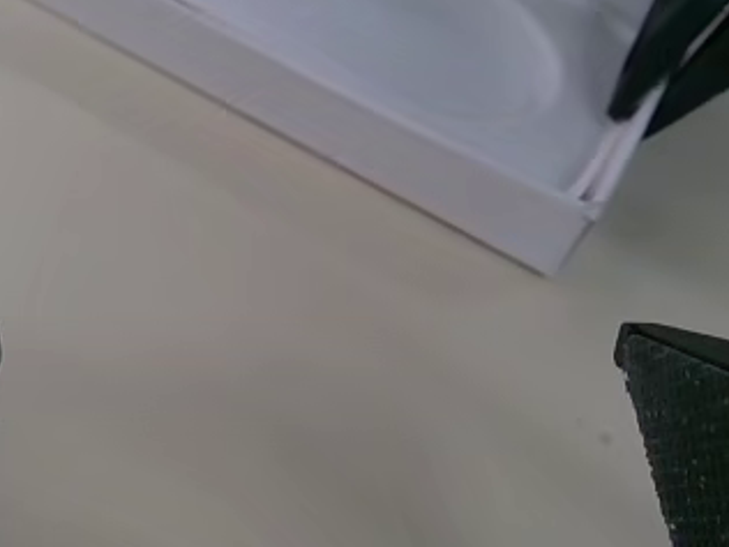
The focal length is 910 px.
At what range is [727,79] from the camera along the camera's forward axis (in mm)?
226

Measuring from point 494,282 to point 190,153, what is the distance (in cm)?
7.8

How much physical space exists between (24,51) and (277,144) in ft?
0.223

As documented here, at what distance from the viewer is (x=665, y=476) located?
0.101m

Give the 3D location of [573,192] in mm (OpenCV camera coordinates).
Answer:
(46, -18, 215)

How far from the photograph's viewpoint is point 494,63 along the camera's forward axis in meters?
0.248

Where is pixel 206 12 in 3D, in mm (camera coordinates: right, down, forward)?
(-37, -62, 212)

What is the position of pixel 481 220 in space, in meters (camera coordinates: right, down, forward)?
(0.026, -0.012, 0.219)

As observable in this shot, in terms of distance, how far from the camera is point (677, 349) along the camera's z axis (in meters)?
0.099

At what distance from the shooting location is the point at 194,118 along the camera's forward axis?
0.728 feet

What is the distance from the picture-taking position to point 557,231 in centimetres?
21.2

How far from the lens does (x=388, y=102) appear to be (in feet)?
0.704

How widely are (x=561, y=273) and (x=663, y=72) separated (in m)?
0.054

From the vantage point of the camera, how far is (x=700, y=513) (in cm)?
9.2

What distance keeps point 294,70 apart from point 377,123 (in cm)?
2.3

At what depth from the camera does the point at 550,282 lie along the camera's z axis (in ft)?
0.731
